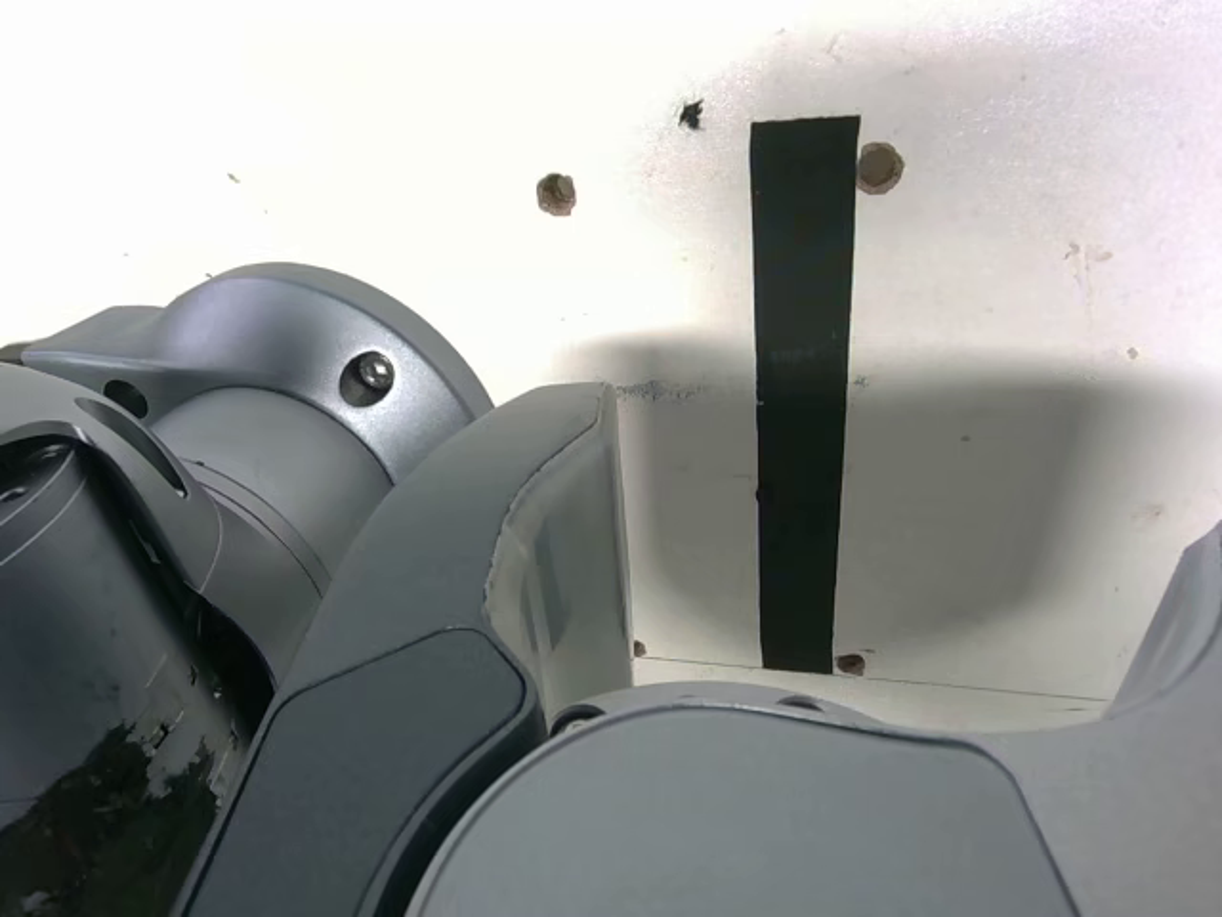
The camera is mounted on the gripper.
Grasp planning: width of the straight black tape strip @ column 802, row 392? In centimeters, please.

2.0 cm.

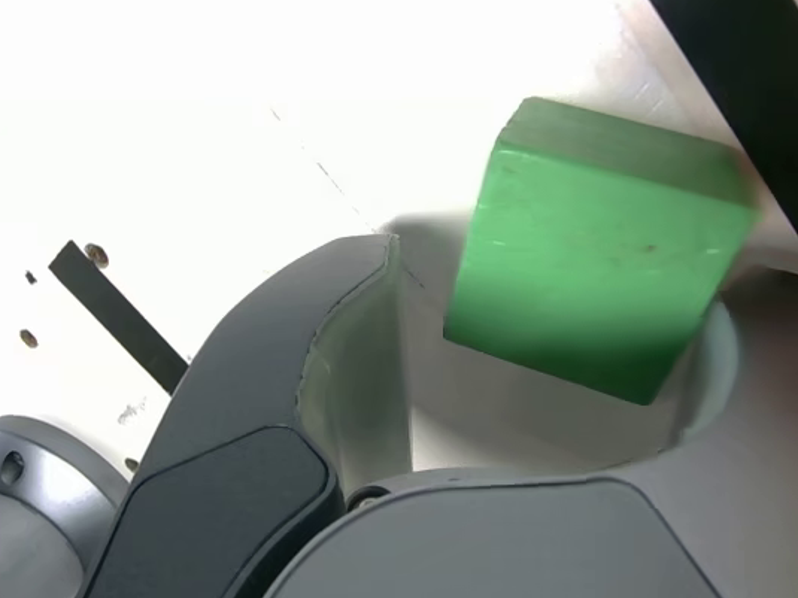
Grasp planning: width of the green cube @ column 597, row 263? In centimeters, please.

4.1 cm.

